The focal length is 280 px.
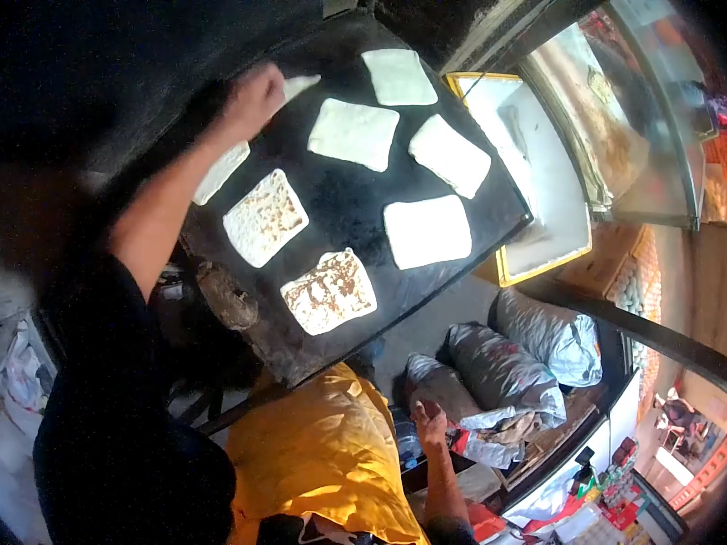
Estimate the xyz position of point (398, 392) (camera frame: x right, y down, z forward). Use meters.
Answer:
(0.181, 0.599, 1.302)

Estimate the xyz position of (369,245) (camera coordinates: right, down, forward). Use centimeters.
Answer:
(1.1, -4.6, 48.4)

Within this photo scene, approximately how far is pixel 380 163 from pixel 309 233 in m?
0.174

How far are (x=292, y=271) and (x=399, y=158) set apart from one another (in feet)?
0.899

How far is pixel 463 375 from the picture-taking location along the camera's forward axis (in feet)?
3.496

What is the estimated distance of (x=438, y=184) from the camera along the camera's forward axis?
47.2 centimetres

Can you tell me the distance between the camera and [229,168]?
0.442 meters

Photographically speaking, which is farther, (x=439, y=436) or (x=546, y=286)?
(x=546, y=286)

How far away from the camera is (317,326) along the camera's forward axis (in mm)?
490

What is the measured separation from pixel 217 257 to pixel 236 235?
0.208 ft

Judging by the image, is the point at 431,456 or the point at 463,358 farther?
the point at 463,358

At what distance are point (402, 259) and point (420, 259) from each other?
32 millimetres

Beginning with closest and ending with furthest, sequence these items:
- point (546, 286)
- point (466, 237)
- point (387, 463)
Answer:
point (387, 463)
point (466, 237)
point (546, 286)

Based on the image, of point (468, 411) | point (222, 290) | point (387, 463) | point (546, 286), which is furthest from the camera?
point (546, 286)

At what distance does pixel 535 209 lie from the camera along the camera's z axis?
0.917 m

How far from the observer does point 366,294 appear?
0.486m

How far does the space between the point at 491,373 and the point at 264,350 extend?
86.8 centimetres

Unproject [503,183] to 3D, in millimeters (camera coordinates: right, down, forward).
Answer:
(283, -178, 492)

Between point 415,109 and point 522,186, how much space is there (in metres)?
0.698

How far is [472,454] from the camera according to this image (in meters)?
0.880

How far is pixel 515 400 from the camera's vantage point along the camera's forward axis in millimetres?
792

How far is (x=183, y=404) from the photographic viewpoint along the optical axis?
2.494 feet

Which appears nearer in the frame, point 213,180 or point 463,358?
point 213,180
